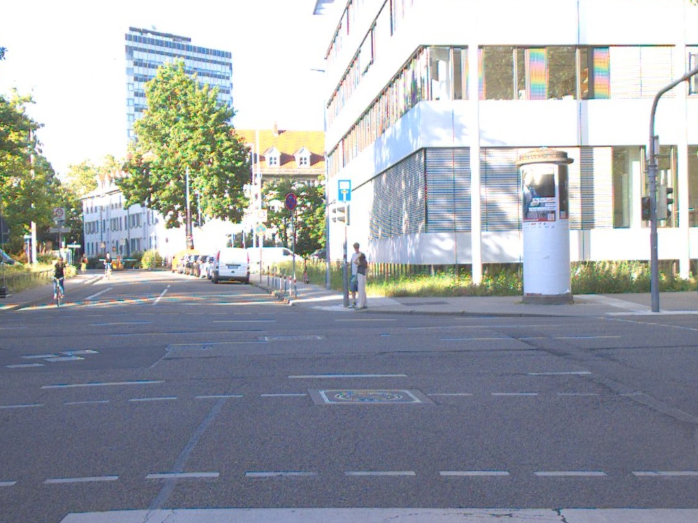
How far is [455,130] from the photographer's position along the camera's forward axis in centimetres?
4221

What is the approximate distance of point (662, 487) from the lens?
24.3 ft

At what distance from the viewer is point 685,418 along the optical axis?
1032cm

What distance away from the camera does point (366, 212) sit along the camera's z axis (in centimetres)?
6246

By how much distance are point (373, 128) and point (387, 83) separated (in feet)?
26.1

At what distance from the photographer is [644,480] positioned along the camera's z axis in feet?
24.9

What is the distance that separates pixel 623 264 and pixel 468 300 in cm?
602

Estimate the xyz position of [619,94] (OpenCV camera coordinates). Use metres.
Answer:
(10.55, -6.19, 42.90)

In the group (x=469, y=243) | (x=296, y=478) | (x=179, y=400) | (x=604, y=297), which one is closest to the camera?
(x=296, y=478)

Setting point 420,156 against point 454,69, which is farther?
point 454,69

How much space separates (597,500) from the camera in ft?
23.4

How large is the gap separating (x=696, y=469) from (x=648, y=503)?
1323 millimetres

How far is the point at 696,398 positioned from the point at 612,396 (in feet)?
2.84

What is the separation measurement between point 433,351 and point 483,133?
26.6m

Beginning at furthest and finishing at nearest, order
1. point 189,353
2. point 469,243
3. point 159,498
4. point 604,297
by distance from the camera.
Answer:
point 469,243
point 604,297
point 189,353
point 159,498

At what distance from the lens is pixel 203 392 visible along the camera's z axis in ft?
40.3

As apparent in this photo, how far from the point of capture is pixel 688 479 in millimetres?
7729

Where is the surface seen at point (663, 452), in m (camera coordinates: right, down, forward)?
(2.46, 1.43, 8.64)

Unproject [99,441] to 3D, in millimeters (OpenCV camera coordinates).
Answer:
(-2129, 1463, 9469)

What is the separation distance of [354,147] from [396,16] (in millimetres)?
20327

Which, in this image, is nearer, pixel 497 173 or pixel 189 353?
pixel 189 353

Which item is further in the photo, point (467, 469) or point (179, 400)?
point (179, 400)

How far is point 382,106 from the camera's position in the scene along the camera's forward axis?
182ft
